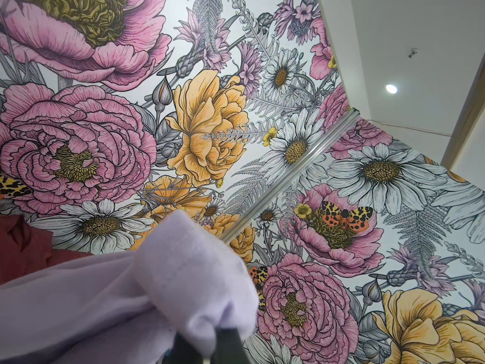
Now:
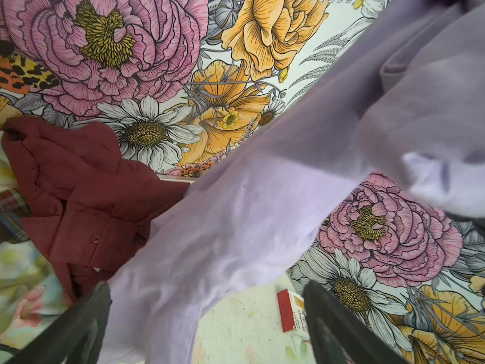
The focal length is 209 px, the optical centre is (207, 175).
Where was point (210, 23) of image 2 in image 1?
[158, 155]
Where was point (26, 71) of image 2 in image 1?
[5, 185]
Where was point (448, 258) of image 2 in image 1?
[351, 345]
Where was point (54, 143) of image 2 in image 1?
[14, 247]
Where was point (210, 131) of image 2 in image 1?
[160, 222]
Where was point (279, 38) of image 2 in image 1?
[212, 162]
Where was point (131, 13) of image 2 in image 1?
[98, 151]
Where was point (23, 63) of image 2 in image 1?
[4, 181]
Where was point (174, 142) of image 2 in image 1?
[127, 231]
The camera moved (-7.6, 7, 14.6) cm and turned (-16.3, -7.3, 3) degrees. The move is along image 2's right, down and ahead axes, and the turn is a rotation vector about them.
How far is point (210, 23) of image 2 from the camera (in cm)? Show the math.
In image 1: (158, 155)
Lens distortion: small, but non-square pixels can throw off triangulation
Estimated depth ≈ 40.8 cm
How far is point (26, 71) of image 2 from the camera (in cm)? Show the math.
In image 1: (5, 185)
Lens distortion: small, but non-square pixels can throw off triangulation
Estimated depth ≈ 35.2 cm
